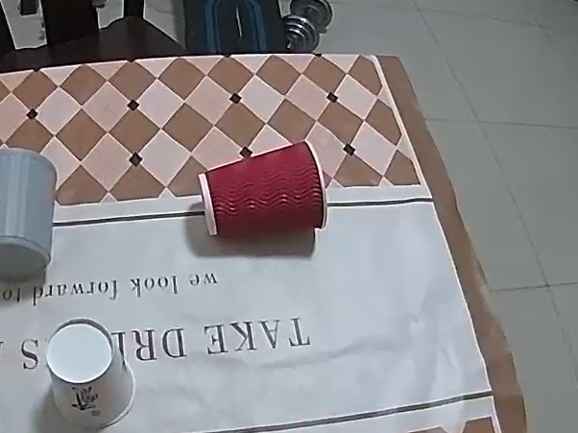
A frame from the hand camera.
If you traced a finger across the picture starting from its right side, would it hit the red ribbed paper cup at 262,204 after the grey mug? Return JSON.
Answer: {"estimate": "no"}
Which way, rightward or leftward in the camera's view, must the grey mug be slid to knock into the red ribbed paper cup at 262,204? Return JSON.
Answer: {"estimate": "rightward"}
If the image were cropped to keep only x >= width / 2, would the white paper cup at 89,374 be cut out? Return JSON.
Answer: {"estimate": "yes"}
